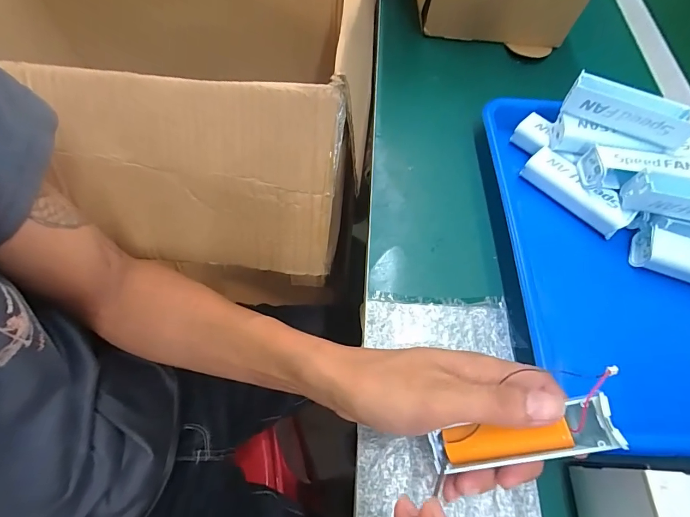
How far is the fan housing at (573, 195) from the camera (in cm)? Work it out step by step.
Opposite edges: (530, 157), (626, 227)
Real size ≈ 11.3 cm
Size in the image = √((626 - 530)² + (227 - 157)²) = 119 px
Focal length ≈ 380 px
Depth = focal length · real size / size in the image = 380 · 11.3 / 119 = 36.1 cm
